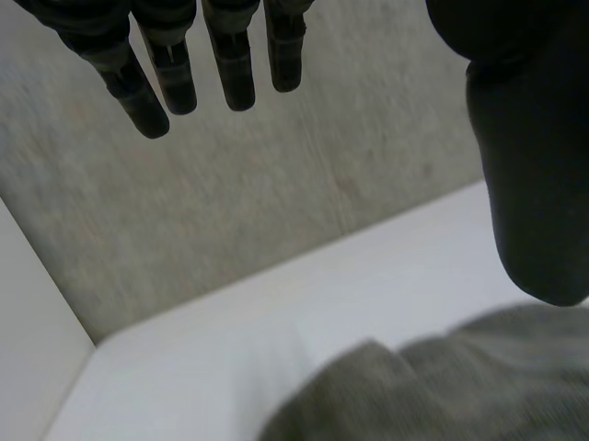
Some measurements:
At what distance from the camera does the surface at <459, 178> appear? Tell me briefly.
Maybe 790 mm.

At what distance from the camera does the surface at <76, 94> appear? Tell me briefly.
Maybe 609 mm.

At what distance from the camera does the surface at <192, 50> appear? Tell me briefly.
Maybe 625 mm.

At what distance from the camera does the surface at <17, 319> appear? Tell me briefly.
Maybe 551 mm.

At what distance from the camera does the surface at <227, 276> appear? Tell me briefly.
Maybe 744 mm.

